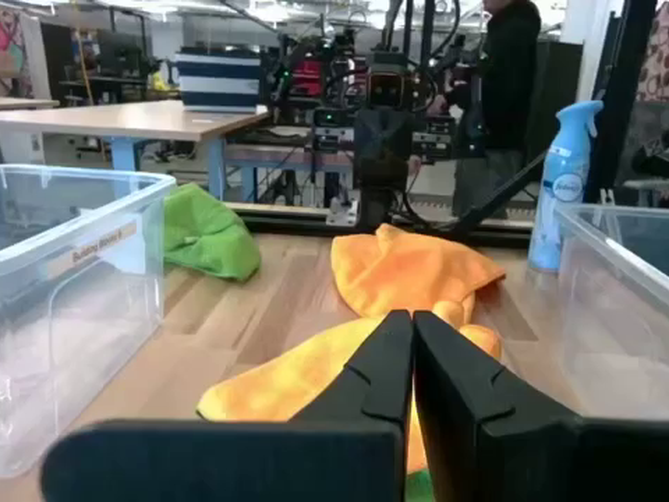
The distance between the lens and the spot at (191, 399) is 36.9 cm.
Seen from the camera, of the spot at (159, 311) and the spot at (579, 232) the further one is the spot at (159, 311).
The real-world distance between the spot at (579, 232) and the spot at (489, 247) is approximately 39.9 cm.
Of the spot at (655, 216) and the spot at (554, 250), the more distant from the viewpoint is the spot at (554, 250).
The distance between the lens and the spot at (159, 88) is 496.0 cm.
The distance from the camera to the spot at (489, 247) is 74.2 cm.
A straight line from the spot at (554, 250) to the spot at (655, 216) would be 23.2 cm long.
